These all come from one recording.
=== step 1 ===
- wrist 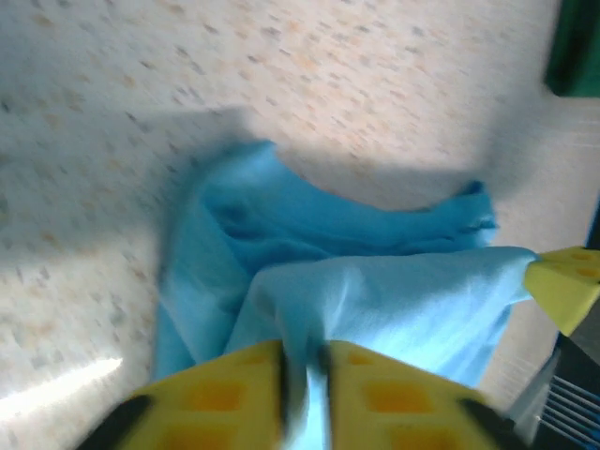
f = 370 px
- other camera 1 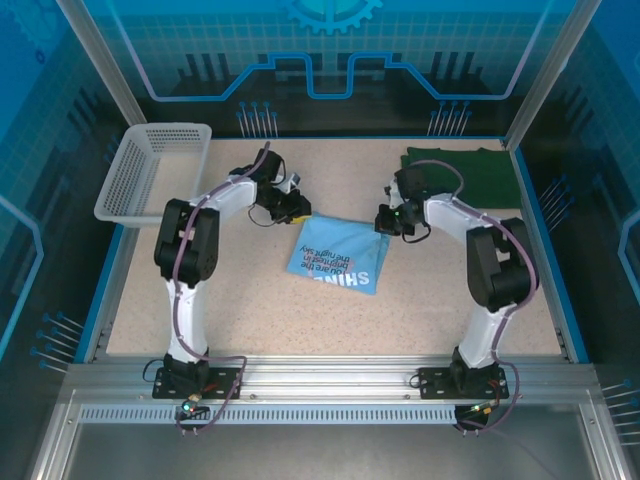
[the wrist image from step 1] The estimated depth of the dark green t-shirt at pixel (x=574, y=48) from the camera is 26.4 cm.
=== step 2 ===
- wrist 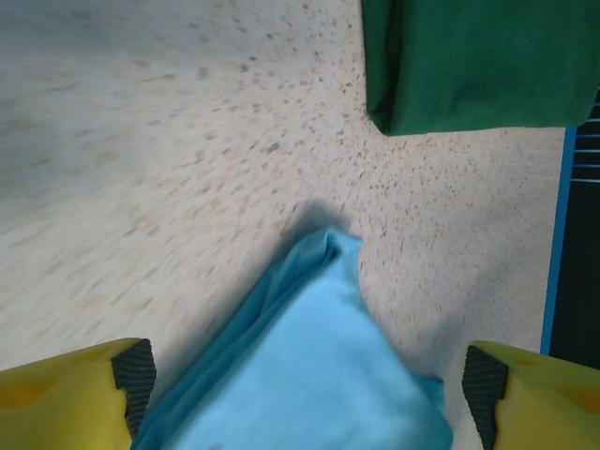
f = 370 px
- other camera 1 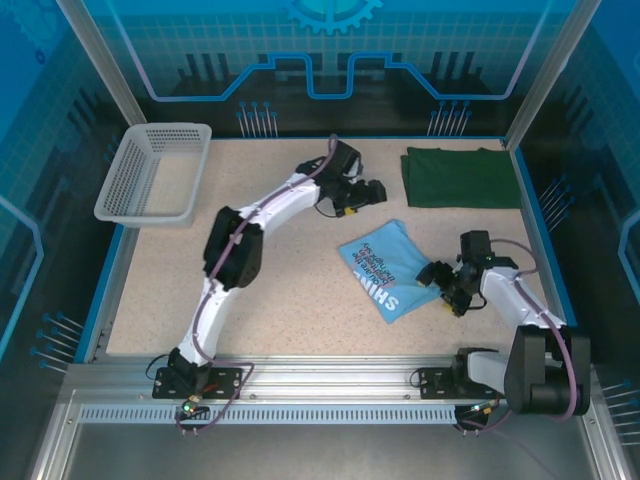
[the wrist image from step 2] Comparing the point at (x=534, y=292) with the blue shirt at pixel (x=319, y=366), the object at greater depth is the point at (x=534, y=292).
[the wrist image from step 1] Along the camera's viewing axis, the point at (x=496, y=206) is 28.4 cm out.
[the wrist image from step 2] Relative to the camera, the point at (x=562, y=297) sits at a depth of 50.2 cm.
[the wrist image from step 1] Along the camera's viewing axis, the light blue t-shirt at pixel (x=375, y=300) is 12.9 cm out.
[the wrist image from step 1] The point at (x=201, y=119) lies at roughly 11.2 cm from the camera.
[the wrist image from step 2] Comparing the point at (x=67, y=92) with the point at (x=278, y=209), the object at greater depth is the point at (x=278, y=209).
